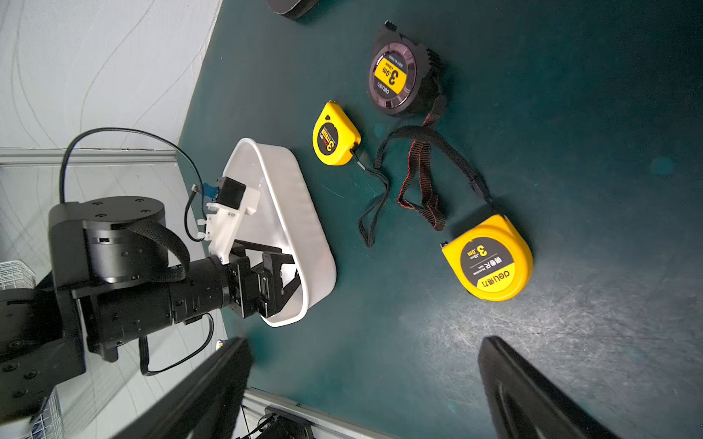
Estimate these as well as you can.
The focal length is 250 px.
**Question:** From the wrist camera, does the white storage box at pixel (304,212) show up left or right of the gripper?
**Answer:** left

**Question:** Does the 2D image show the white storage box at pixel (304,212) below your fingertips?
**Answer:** no

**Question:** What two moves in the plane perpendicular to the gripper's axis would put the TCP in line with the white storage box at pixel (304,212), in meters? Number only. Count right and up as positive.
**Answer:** [-0.075, -0.059]

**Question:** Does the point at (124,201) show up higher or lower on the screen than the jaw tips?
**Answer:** higher

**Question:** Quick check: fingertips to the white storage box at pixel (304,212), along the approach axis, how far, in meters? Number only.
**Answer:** 0.235

